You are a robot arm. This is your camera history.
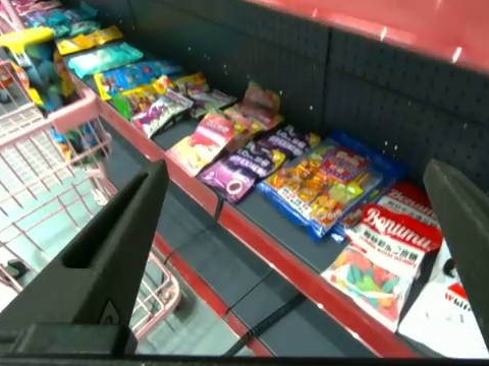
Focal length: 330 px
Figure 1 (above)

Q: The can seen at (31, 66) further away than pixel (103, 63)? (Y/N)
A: N
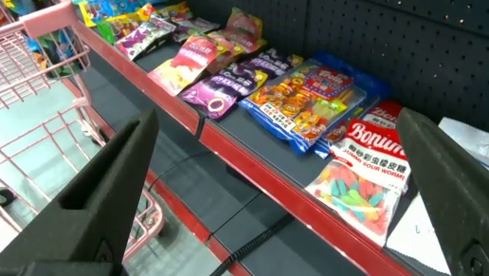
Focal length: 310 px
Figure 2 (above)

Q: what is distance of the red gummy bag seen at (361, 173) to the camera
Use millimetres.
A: about 455 millimeters
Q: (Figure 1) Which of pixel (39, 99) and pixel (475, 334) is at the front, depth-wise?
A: pixel (475, 334)
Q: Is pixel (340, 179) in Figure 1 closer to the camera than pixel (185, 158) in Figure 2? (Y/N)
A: Y
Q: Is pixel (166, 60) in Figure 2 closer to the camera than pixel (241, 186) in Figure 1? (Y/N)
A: N
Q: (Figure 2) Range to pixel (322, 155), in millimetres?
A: about 505 millimeters
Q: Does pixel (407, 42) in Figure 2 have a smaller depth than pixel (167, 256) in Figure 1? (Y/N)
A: Y
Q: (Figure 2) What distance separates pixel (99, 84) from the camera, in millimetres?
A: about 1335 millimeters
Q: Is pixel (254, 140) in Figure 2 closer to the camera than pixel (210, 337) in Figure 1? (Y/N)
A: Y
